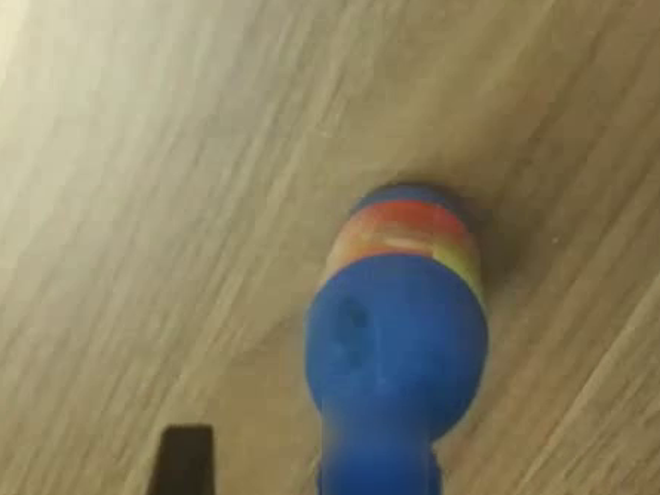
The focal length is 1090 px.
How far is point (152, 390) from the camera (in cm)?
27.5
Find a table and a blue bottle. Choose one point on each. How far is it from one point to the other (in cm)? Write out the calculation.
Table: pixel (43, 227), depth ≈ 26.3 cm
Blue bottle: pixel (396, 331), depth ≈ 17.6 cm
Offset in the image plane ≈ 8.0 cm
Depth offset = 26.3 - 17.6 = 8.7 cm
Straight-line distance = √(offset in the image plane² + depth offset²) = √(8.0² + 8.7²) = 11.8 cm
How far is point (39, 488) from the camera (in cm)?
29.2
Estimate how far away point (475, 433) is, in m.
0.266
